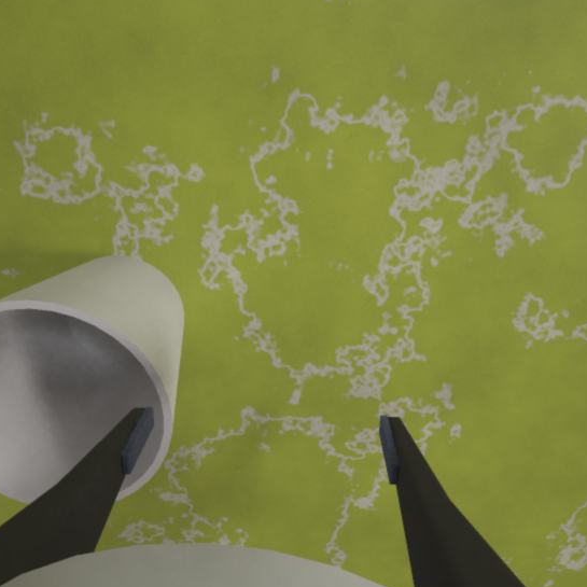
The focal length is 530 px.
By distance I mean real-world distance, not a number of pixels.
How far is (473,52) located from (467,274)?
0.099m

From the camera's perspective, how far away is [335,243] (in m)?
0.252

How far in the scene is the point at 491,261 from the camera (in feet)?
0.834

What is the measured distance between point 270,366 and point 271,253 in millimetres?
62

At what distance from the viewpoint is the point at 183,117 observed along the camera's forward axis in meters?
0.231

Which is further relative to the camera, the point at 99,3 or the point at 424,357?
the point at 424,357

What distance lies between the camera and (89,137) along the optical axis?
234 millimetres

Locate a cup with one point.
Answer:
[81,372]

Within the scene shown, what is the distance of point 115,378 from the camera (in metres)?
0.264

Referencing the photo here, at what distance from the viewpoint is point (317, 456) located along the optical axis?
0.982 feet

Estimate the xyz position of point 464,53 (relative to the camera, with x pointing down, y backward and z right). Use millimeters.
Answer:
(-100, -220, 71)

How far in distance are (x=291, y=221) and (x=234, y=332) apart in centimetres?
6.5

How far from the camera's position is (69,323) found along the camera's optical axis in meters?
0.265

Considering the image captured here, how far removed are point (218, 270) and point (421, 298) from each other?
0.101 meters

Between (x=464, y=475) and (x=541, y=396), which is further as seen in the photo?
(x=464, y=475)

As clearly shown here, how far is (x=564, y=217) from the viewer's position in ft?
0.806

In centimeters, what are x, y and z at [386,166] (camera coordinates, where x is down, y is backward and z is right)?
(-5.7, -23.8, 4.2)
